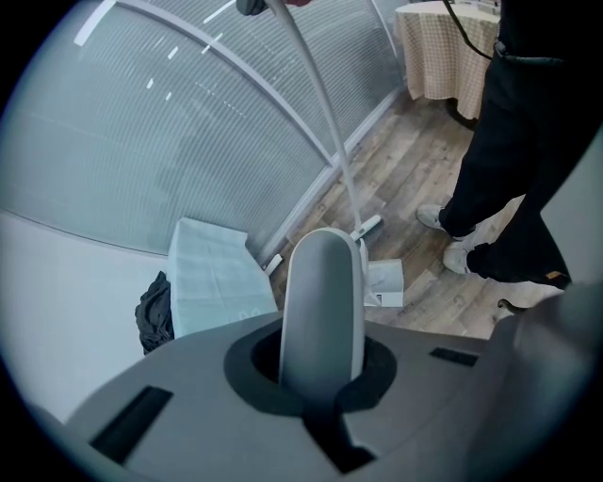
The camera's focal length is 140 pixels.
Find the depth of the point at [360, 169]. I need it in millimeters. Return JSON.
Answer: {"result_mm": 893}
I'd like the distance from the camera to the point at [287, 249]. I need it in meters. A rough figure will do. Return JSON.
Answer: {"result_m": 1.13}
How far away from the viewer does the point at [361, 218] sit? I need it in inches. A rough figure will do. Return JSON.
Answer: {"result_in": 33}
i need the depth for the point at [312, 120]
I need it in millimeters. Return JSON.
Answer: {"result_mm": 683}
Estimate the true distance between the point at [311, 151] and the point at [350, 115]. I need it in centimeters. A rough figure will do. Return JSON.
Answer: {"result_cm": 40}
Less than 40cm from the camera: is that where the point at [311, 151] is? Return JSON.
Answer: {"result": false}
